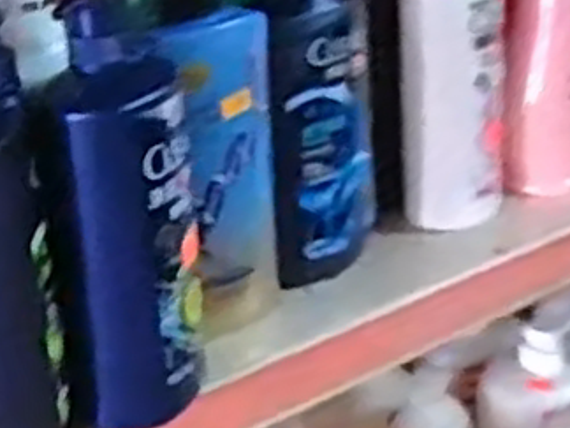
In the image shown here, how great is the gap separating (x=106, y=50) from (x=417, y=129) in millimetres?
293

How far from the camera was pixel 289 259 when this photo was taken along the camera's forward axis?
0.695 metres

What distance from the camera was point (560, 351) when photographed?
1.033 metres

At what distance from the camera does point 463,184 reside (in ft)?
2.525

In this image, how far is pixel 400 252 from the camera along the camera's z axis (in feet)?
2.494

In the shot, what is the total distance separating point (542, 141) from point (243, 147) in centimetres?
28.2

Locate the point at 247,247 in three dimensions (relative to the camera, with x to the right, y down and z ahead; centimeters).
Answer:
(-2.4, 2.0, 66.5)

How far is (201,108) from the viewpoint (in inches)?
23.32

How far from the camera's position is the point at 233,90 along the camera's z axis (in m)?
0.609

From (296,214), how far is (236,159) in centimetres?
7.3

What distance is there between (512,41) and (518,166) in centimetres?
8.8

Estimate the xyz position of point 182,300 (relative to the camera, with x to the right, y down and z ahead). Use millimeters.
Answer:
(-53, 44, 566)

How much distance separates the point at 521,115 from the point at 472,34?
101mm

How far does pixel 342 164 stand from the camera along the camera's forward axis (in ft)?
2.281

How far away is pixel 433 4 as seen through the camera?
0.726m

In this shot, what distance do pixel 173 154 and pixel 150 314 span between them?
0.084 metres

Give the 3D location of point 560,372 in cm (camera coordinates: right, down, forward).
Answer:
(22.7, 13.2, 102.9)

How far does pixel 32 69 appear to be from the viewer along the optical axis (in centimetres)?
56.6
